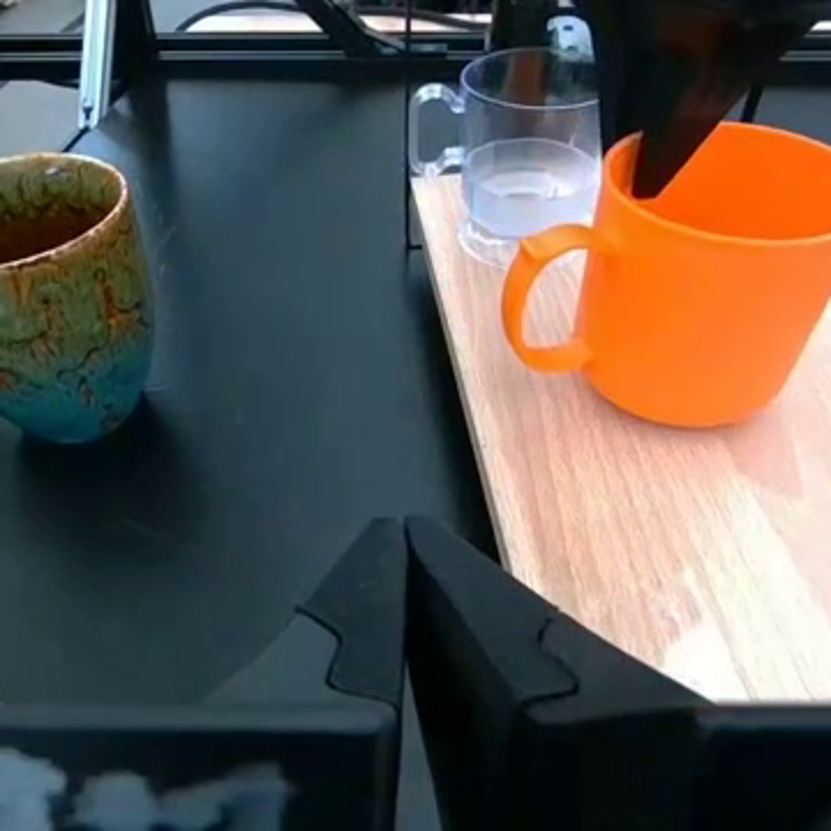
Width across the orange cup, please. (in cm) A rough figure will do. 8 cm
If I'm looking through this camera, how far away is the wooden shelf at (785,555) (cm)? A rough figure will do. 25 cm
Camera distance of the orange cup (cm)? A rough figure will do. 23 cm
